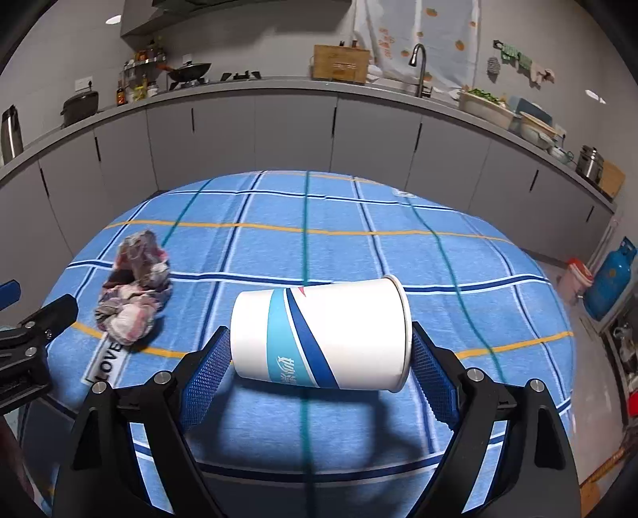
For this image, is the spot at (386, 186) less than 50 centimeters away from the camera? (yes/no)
yes
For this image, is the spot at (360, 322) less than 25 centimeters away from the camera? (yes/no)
yes
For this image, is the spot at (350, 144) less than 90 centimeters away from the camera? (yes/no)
no
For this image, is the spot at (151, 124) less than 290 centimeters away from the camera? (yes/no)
yes
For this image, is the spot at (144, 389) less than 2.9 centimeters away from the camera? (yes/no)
no
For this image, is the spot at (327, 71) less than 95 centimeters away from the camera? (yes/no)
no
